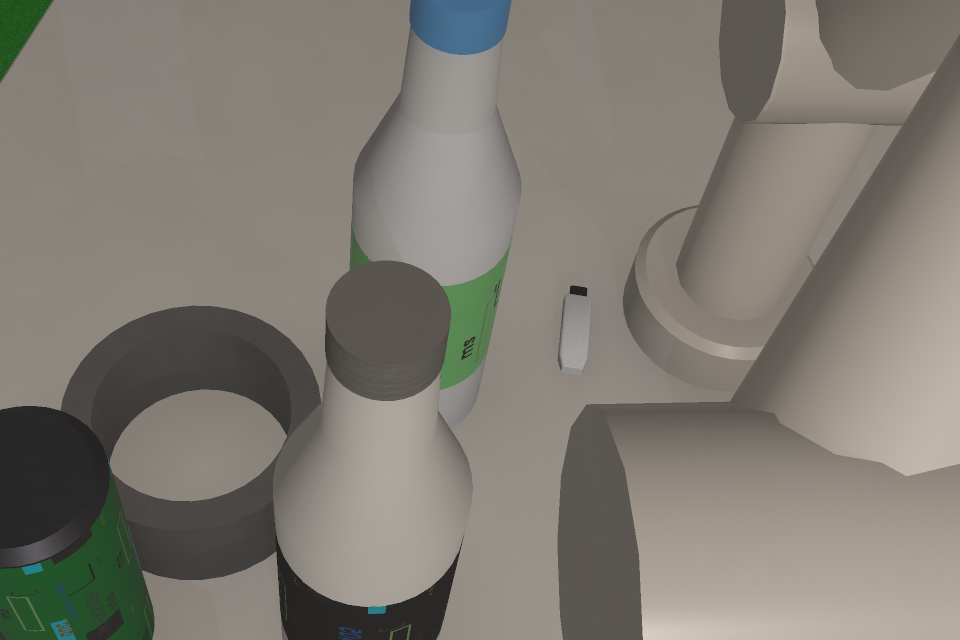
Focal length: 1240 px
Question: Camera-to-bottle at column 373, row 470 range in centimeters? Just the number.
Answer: 33.1

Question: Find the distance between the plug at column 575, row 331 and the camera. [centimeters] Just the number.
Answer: 57.0

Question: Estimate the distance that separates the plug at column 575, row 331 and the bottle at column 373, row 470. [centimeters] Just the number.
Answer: 25.2

